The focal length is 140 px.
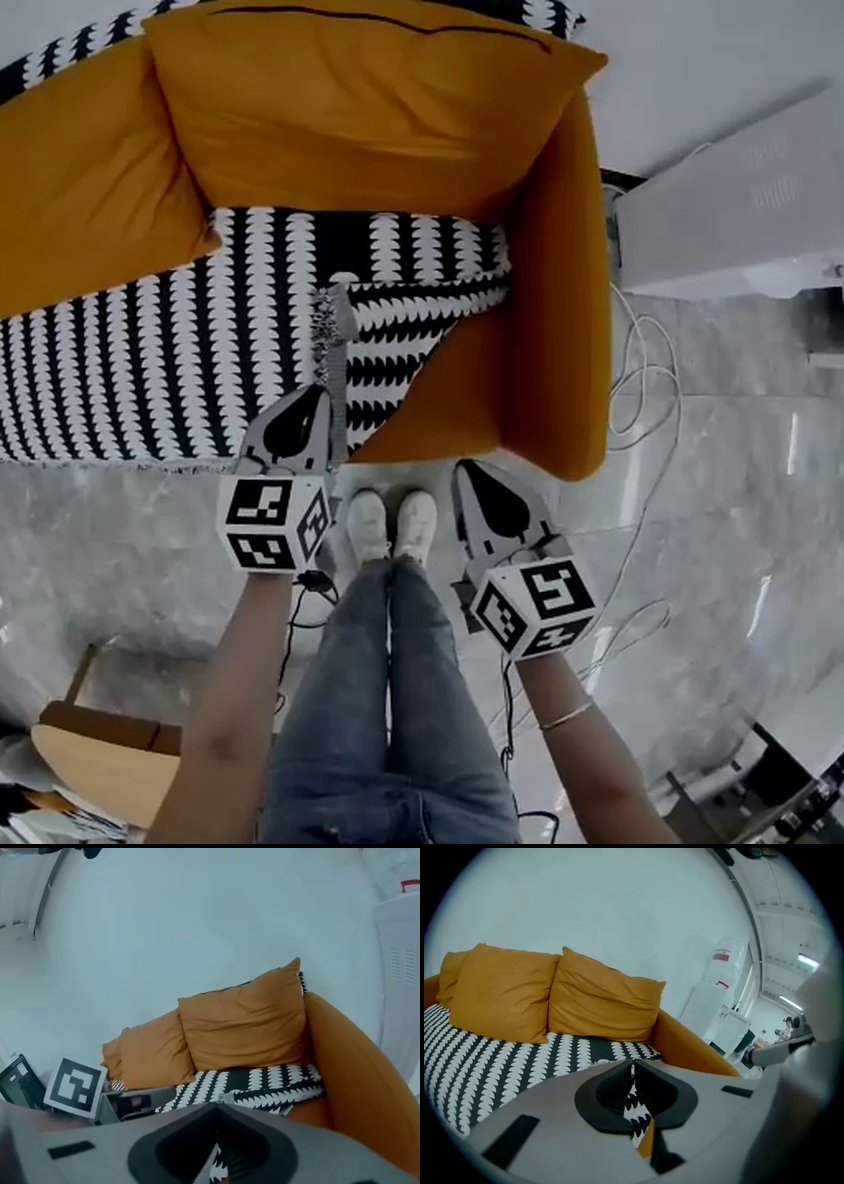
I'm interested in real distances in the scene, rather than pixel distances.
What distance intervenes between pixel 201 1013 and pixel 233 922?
423mm

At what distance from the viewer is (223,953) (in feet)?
2.013

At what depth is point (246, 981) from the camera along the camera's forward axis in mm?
621

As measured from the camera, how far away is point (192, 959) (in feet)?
2.194

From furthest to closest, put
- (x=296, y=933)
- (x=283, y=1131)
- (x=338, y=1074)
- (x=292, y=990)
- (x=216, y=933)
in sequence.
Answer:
(x=216, y=933), (x=296, y=933), (x=292, y=990), (x=338, y=1074), (x=283, y=1131)

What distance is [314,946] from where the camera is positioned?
472mm

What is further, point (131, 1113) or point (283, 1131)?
point (131, 1113)

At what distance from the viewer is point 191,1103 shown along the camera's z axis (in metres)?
0.429

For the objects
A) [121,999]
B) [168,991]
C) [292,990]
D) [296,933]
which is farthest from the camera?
[121,999]

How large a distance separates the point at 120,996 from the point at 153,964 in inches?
14.94

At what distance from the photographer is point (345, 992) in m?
0.465

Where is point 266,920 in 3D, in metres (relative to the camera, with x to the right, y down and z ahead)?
(0.227, -0.404, 0.509)

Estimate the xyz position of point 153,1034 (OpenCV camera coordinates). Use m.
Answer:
(-0.290, 0.086, 0.682)

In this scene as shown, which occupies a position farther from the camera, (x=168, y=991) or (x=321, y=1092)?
(x=168, y=991)

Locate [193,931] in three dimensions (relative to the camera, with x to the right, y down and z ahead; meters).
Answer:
(-0.081, -0.402, 0.622)

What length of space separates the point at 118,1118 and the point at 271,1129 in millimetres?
191

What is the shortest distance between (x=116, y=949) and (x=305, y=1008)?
1082mm

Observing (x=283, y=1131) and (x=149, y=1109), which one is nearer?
(x=283, y=1131)

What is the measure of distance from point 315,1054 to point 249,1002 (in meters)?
0.270

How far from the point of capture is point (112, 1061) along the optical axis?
3.151 feet

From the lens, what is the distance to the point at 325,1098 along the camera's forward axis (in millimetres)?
250

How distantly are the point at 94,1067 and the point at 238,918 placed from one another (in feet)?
2.228

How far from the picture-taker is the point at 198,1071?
60.8cm
